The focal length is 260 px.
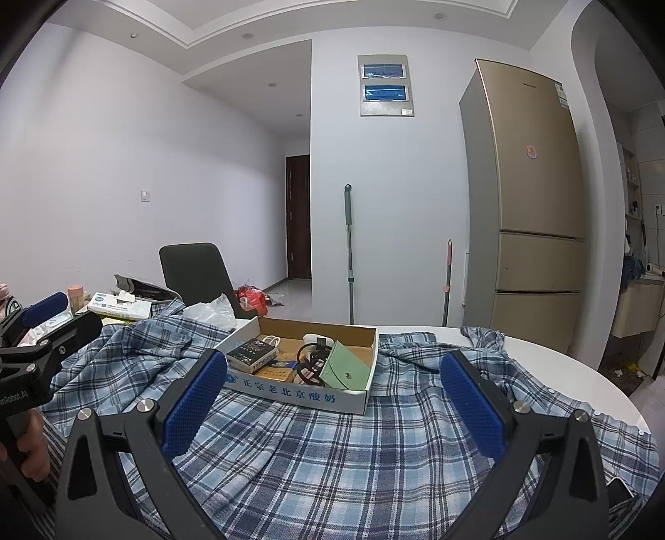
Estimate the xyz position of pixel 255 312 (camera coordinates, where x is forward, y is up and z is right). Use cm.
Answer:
(135.5, -19.0, -41.6)

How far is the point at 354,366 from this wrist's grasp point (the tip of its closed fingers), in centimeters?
23.3

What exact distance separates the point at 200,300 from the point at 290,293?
255.6cm

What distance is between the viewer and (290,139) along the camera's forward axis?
392.8cm

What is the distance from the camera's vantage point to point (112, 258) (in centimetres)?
125.6

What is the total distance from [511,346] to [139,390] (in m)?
0.67

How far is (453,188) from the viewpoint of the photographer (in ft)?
4.23

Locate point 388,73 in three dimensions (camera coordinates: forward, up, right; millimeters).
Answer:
(1205, 1289, 361)

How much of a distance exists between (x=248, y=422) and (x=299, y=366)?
4.27 inches

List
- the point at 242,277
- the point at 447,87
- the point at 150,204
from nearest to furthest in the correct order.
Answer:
the point at 447,87, the point at 150,204, the point at 242,277

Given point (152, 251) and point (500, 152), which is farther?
point (152, 251)

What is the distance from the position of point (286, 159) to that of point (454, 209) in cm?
356.5

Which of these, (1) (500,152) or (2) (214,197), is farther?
(2) (214,197)

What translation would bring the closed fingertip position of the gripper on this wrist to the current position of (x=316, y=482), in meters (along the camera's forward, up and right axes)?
(0.051, -0.152, -0.014)

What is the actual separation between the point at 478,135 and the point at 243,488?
1438 mm

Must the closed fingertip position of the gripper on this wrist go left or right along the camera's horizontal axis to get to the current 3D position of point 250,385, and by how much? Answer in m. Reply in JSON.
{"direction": "left", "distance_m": 0.107}

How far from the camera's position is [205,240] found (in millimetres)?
2328

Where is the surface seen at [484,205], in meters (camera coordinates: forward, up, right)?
(1.019, 0.339, 0.724)

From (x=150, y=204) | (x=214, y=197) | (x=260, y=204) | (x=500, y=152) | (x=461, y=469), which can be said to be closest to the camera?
(x=461, y=469)

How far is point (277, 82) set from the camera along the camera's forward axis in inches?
77.48

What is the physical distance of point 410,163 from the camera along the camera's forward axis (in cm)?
132.1

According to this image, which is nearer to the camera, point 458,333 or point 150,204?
point 458,333

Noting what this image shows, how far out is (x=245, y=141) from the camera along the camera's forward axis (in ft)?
9.27

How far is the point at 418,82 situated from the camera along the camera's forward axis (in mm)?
1182

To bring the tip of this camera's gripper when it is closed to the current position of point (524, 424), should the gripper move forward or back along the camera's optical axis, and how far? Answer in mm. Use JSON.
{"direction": "back", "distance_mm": 77}

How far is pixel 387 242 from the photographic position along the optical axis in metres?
1.44

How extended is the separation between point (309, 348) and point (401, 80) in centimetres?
163.8
